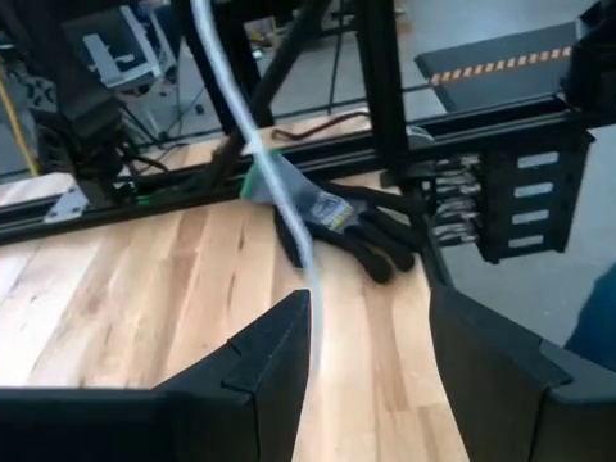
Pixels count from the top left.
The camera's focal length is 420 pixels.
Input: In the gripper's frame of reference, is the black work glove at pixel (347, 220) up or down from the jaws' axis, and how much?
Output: Down: 2.9 in.
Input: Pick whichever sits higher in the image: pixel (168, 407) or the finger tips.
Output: The finger tips.
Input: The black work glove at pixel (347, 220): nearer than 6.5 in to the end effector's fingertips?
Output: No.
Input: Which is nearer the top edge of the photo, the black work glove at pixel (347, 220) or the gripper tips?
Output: The black work glove at pixel (347, 220).
